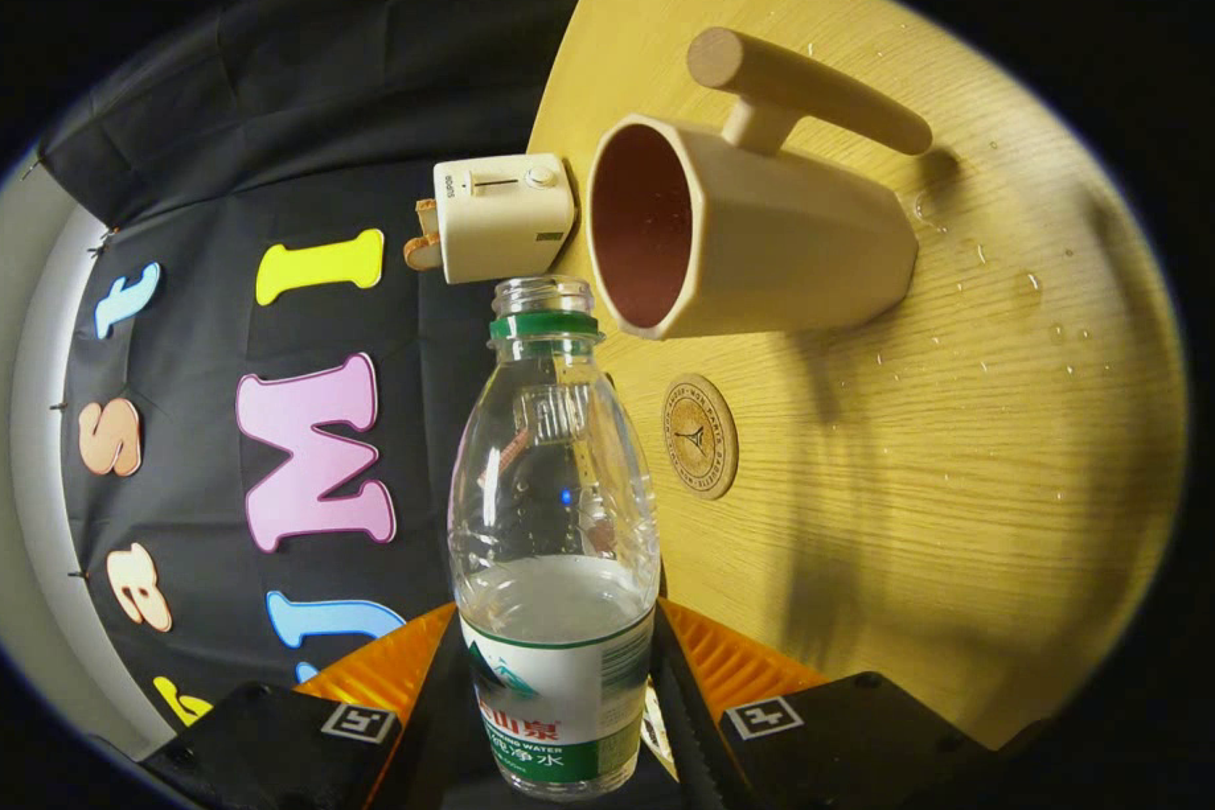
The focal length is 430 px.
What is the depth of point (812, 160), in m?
0.089
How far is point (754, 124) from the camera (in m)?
0.073
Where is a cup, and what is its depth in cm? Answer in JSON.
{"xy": [750, 239], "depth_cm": 8.9}
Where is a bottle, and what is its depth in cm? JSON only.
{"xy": [550, 497], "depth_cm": 10.0}
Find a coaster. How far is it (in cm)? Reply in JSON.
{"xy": [697, 424], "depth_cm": 29.4}
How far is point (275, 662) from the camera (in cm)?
56.7
